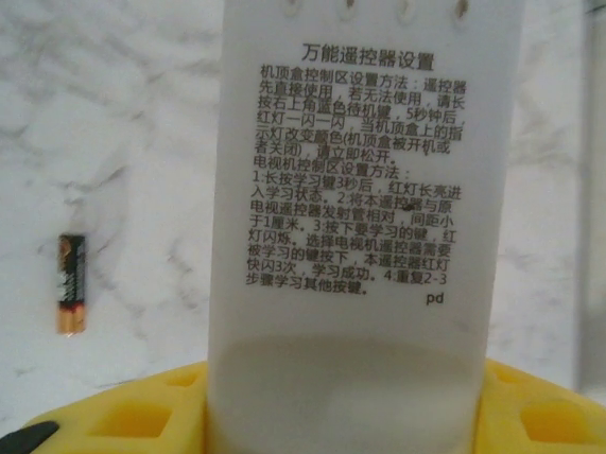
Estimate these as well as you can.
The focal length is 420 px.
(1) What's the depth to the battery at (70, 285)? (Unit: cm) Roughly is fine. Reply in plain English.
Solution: From the lens, the battery at (70, 285) is about 18 centimetres away.
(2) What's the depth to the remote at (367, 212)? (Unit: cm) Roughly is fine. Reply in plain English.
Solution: From the lens, the remote at (367, 212) is about 6 centimetres away.
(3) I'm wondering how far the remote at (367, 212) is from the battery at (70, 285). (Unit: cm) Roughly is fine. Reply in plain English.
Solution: In the real scene, the battery at (70, 285) and the remote at (367, 212) are separated by 17 centimetres, point to point.
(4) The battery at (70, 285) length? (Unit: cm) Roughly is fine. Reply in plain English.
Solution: The longest measurement of the battery at (70, 285) is around 4 centimetres.
